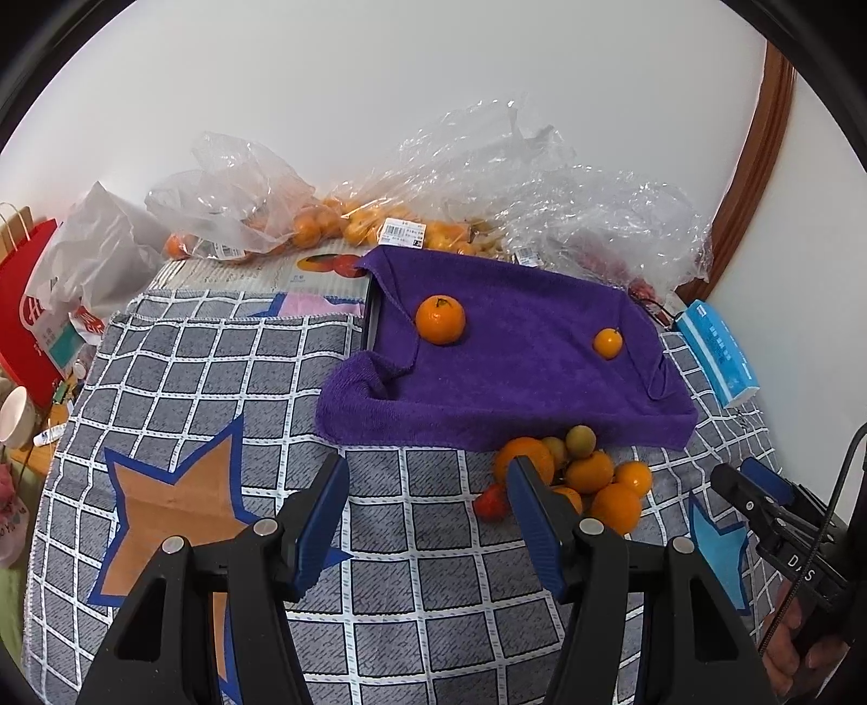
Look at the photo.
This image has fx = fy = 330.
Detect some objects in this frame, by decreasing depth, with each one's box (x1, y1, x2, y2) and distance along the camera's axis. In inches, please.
1. orange fruit: [315, 207, 347, 238], 15.1 in
2. clear plastic bag: [334, 101, 711, 298], 14.2 in
3. orange fruit: [292, 209, 322, 248], 14.1 in
4. purple towel: [316, 246, 697, 451], 12.4 in
5. orange fruit: [593, 328, 623, 360], 12.3 in
6. orange fruit: [164, 233, 190, 260], 11.9 in
7. orange fruit: [415, 295, 465, 345], 10.7 in
8. clear plastic bag: [145, 132, 345, 263], 9.0 in
9. orange fruit: [614, 461, 653, 497], 8.5 in
10. orange fruit: [564, 450, 614, 494], 8.4 in
11. orange fruit: [493, 437, 554, 485], 8.0 in
12. red strawberry: [473, 483, 510, 522], 7.7 in
13. orange fruit: [589, 484, 642, 536], 7.5 in

